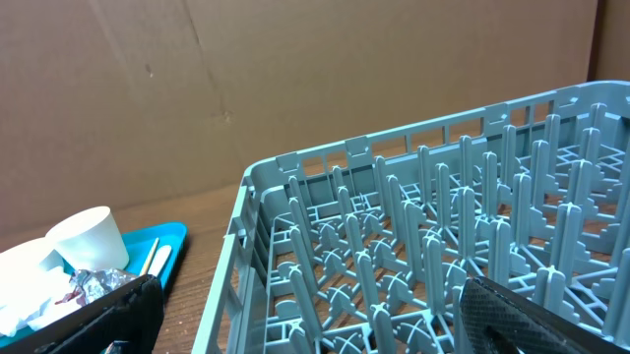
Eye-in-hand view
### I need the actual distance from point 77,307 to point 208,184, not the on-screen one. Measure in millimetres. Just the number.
320

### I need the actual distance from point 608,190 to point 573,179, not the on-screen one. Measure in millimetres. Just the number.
110

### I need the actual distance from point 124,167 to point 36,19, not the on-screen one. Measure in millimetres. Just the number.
274

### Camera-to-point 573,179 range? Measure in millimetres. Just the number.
292

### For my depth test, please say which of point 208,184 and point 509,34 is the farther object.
point 208,184

